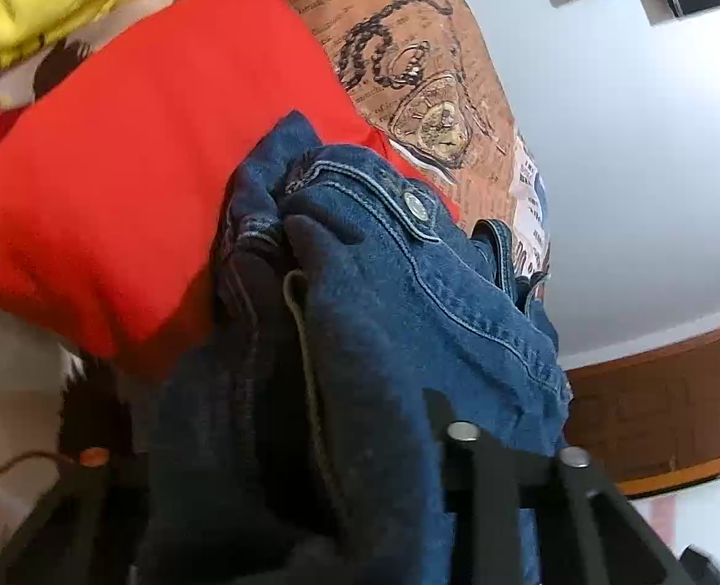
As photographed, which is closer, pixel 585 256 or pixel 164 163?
pixel 164 163

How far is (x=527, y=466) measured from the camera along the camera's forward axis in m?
0.075

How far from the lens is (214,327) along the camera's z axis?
0.118 metres

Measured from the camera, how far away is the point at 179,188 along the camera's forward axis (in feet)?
0.357

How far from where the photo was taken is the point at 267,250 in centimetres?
11.4

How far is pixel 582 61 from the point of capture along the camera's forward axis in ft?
2.941

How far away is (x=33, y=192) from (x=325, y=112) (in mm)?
165

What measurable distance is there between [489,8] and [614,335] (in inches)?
72.51

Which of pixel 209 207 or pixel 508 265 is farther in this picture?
pixel 508 265

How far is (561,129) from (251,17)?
1315mm

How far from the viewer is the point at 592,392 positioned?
1.817 meters

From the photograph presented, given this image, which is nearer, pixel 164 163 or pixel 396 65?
pixel 164 163

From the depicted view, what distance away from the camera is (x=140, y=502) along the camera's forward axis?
0.213ft

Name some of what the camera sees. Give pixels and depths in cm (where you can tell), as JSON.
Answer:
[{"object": "red cushion", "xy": [138, 165], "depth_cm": 9.5}, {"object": "jeans", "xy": [383, 312]}, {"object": "wooden skirting", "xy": [700, 410]}]

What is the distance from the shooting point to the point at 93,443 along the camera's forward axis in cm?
10.5

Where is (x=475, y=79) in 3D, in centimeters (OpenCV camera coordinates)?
(16.0, -28.1, 42.8)

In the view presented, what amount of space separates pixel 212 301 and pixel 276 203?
0.042 m

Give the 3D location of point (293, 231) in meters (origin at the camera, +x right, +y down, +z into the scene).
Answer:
(-0.020, -0.019, 0.114)
